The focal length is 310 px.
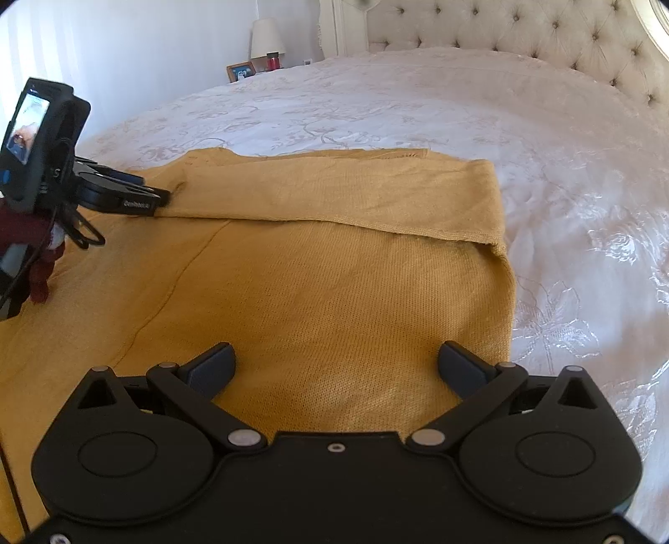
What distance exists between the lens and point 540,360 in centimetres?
12.2

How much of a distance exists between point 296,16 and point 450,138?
165.9 cm

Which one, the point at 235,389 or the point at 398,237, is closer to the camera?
the point at 235,389

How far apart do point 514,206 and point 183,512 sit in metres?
0.277

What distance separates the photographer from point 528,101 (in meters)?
0.544

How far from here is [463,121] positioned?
42.9 cm

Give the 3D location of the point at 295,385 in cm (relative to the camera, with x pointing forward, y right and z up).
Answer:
(12.7, -1.9, -4.7)

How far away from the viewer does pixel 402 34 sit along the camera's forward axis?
1.022m

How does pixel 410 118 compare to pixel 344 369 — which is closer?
pixel 344 369

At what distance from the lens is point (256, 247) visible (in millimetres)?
203

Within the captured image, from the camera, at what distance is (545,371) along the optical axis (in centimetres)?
11.7

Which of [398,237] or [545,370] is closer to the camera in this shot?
[545,370]

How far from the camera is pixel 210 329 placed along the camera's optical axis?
0.501ft

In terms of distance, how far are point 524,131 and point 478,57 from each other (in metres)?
0.632

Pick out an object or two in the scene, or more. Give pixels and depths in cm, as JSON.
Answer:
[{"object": "white embroidered bed", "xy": [418, 101], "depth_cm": 53.3}]

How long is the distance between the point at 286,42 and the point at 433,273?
1908 mm

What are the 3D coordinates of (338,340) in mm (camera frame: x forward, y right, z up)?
(144, -1, -30)

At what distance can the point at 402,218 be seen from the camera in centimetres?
21.8
